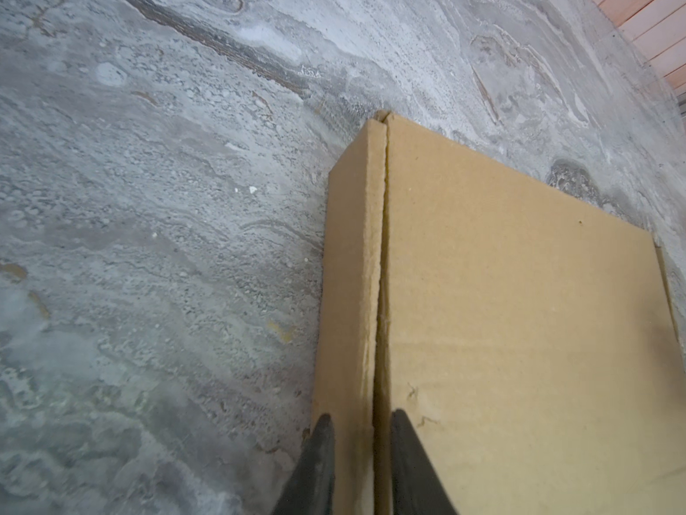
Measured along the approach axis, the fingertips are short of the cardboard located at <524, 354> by 0.042 m.
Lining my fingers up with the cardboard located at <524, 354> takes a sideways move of 0.077 m right.
